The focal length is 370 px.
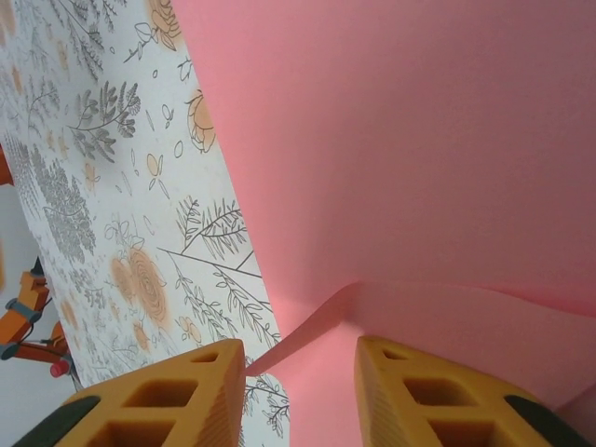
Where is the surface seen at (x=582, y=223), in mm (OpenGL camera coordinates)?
(41, 0, -53)

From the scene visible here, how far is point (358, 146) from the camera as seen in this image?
3.00 inches

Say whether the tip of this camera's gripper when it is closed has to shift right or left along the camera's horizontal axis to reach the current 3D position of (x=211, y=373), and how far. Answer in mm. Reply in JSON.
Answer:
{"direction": "left", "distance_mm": 18}

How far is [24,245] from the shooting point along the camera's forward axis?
51.5 centimetres

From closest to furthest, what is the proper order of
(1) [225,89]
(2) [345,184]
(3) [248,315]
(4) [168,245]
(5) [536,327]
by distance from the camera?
(5) [536,327]
(2) [345,184]
(1) [225,89]
(3) [248,315]
(4) [168,245]

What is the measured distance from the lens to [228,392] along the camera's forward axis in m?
0.08

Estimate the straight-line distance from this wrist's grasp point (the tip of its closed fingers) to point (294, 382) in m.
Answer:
0.03

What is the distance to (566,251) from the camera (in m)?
0.06

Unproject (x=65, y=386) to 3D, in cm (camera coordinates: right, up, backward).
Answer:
(-37.0, -26.0, -57.6)

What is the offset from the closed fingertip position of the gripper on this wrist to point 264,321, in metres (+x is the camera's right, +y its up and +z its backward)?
(-0.012, 0.001, -0.030)

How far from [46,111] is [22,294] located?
39.4cm

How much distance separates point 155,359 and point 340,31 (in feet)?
0.72

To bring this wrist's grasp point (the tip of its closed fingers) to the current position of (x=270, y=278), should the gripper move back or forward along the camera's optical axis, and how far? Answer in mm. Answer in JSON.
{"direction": "forward", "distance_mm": 20}

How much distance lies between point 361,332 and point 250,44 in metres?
0.08

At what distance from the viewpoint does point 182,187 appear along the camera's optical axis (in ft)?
0.45

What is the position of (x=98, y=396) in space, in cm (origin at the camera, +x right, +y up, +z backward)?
(-3.6, -3.1, -6.5)

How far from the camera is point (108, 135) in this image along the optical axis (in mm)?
177

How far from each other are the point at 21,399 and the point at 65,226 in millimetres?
405

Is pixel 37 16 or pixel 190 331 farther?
pixel 37 16

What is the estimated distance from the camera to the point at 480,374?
0.233 ft

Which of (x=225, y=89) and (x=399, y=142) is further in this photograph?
(x=225, y=89)

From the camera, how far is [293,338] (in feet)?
0.33

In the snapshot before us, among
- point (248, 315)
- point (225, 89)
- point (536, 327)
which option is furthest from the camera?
point (248, 315)

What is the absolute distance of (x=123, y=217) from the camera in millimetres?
194

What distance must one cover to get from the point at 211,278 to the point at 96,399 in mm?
78

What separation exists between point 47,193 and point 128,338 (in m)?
0.16

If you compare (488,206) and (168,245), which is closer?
(488,206)
